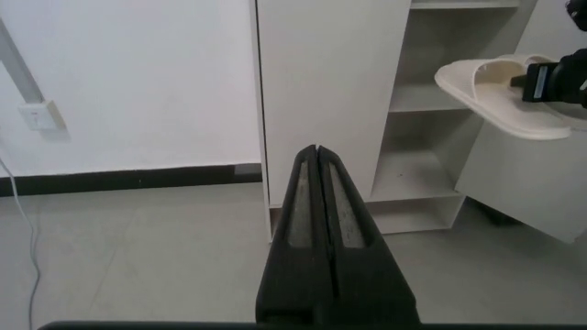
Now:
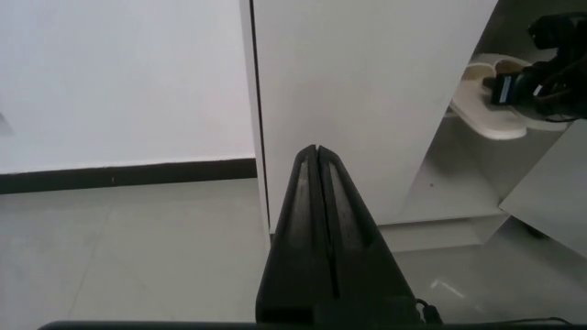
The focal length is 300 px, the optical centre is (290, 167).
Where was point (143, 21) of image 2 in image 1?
[179, 53]
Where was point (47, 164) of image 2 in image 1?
[89, 168]
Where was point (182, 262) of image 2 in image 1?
[197, 243]
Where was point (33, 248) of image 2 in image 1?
[74, 234]
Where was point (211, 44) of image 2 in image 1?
[227, 69]
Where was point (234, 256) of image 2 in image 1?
[241, 237]
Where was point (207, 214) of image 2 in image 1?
[218, 207]
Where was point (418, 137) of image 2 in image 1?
[374, 120]
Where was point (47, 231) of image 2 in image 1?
[85, 221]
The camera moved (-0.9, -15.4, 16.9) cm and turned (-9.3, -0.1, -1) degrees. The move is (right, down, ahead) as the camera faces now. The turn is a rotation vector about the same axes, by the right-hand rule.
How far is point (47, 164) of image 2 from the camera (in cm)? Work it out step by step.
Match in image 1: (89, 168)
Lens distortion: small
Corrected for the turn = (89, 168) rotated by (9.3, 0.1, 1) degrees = (87, 115)
Parallax in y = 115 − 164 = -49 px
Pixels from centre = 115 − 167 = -52 px
Depth = (focal length × move down − pixels from centre × move ahead) / parallax = (300 × (-15.4) − (-52) × 16.9) / (-49) = (-4620 − (-878.8)) / (-49) = -3741.2 / (-49) = 76.4 cm
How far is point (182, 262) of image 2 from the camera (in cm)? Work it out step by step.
Match in image 1: (197, 243)
Lens distortion: small
Corrected for the turn = (197, 243) rotated by (9.3, 0.1, 1) degrees = (199, 191)
Parallax in y = 191 − 262 = -71 px
Pixels from centre = 191 − 167 = 24 px
Depth = (focal length × move down − pixels from centre × move ahead) / parallax = (300 × (-15.4) − 24 × 16.9) / (-71) = (-4620 − 405.6) / (-71) = -5025.6 / (-71) = 70.8 cm
